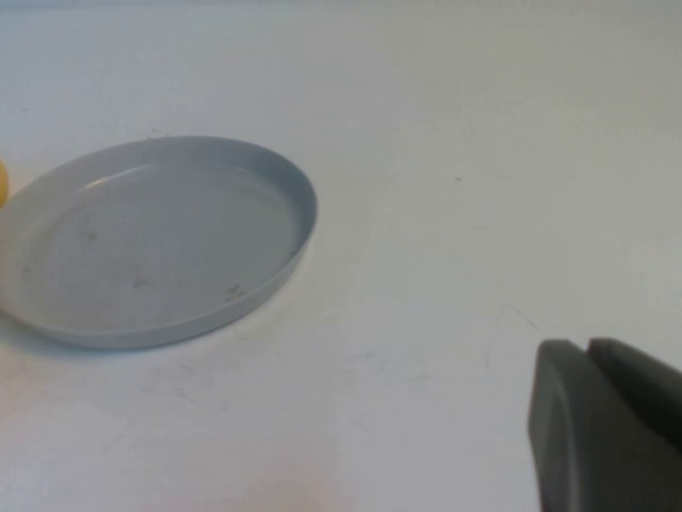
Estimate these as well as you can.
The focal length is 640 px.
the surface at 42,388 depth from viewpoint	295 mm.
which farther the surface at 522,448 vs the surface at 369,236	The surface at 369,236.
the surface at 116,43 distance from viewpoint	591 mm.
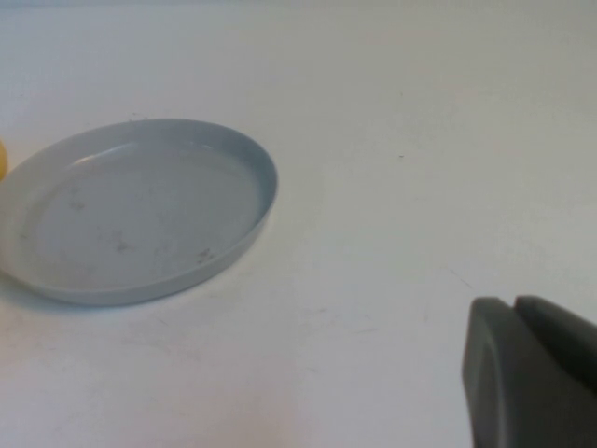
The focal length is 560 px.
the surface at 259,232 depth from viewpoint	347 mm.
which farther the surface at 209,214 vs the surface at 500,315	The surface at 209,214.
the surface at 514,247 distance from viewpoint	331 mm.
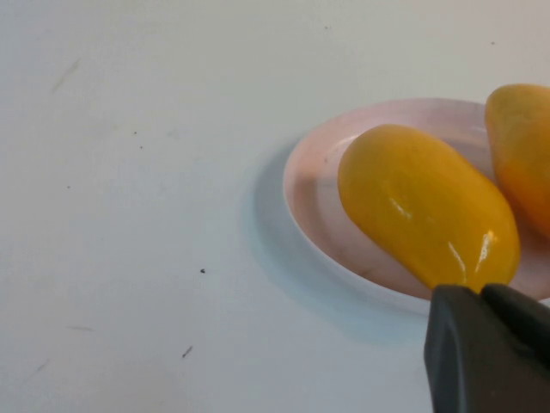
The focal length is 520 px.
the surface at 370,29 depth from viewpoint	507 mm.
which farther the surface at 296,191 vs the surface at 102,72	The surface at 102,72.
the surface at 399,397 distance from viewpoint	229 mm.
